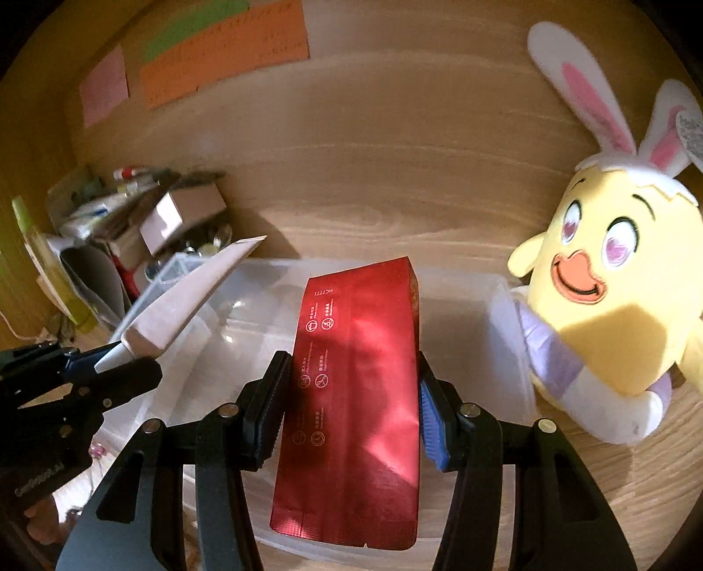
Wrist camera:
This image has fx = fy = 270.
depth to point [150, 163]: 24.6cm
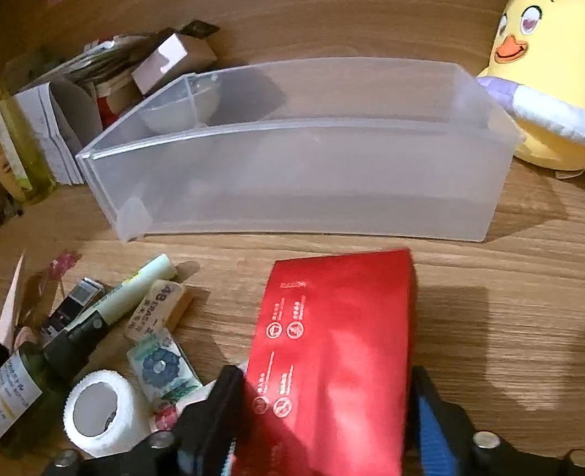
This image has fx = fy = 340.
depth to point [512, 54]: 19.7cm
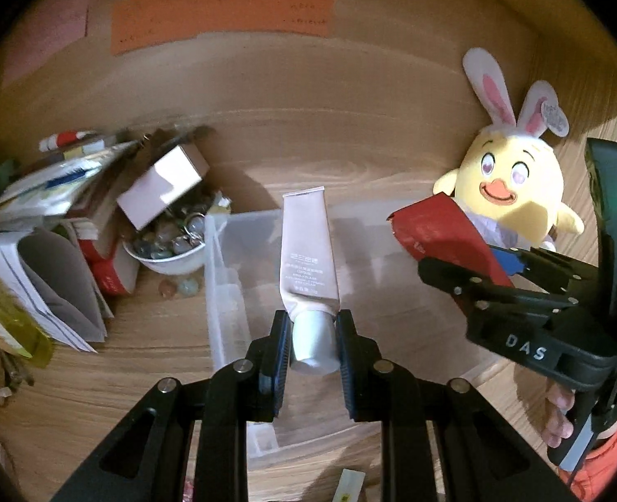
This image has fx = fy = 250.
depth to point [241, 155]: 24.3cm
